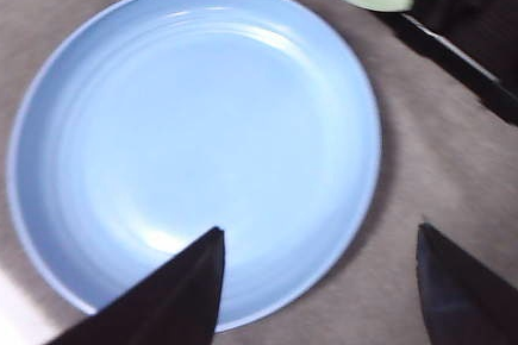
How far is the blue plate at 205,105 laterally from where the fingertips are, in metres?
0.069 metres to the left.
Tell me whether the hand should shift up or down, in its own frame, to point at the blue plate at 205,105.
Down.
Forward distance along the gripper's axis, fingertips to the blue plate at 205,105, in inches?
Approx. 7.8 inches.
